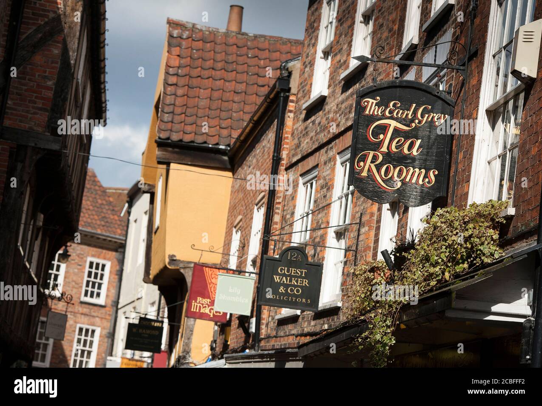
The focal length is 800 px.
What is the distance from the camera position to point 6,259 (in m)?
12.9

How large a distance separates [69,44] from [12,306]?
5.36m

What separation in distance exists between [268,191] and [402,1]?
501cm

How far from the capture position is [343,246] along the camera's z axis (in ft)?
36.1

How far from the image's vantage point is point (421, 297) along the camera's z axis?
21.8 feet

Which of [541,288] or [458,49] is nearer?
[541,288]

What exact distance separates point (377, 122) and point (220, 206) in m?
11.8

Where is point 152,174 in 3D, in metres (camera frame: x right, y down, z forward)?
(-3.76, -0.90, 25.20)

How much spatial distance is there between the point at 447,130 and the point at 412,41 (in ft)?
7.85

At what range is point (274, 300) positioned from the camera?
10.8 metres

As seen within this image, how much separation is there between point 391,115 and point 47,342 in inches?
1263

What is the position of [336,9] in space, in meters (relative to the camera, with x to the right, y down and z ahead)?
(1.09, -3.21, 13.19)

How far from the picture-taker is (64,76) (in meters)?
13.7

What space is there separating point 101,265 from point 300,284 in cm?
3017

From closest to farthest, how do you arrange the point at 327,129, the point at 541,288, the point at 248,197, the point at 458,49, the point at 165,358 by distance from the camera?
the point at 541,288, the point at 458,49, the point at 327,129, the point at 248,197, the point at 165,358

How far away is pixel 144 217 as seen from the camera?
33.9m

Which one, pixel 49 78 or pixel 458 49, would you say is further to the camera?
pixel 49 78

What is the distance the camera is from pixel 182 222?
1886 cm

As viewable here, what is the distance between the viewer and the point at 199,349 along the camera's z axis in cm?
1873

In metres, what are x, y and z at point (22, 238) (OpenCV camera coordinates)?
(-5.15, 0.74, 16.46)

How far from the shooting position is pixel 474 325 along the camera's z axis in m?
6.55

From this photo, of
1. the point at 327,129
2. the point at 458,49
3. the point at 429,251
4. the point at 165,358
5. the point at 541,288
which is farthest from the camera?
the point at 165,358

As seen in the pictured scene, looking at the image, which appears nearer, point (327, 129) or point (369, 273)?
point (369, 273)
